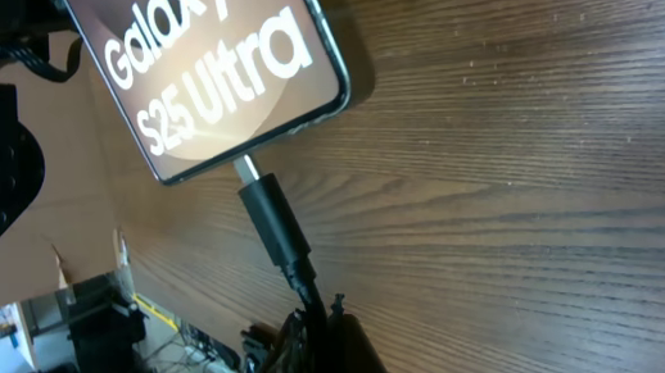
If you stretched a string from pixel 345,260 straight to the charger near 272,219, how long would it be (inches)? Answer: 11.9 inches
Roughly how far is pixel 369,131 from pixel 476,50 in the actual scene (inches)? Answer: 4.1 inches
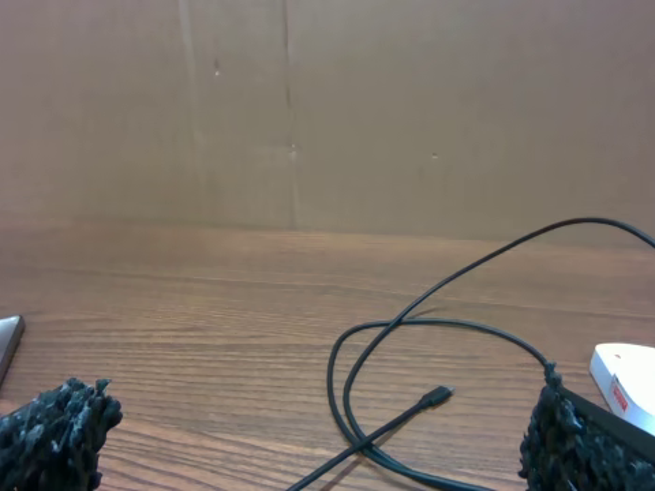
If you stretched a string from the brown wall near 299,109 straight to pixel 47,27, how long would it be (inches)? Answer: 14.9 inches
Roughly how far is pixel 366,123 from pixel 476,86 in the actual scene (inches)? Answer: 5.6 inches
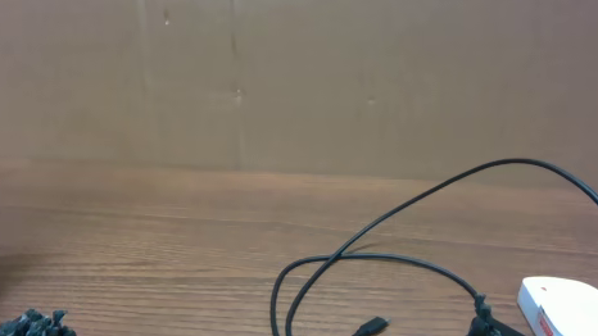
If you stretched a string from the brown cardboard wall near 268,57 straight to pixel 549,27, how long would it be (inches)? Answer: 13.8 inches
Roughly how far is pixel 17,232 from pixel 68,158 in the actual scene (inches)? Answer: 9.5 inches
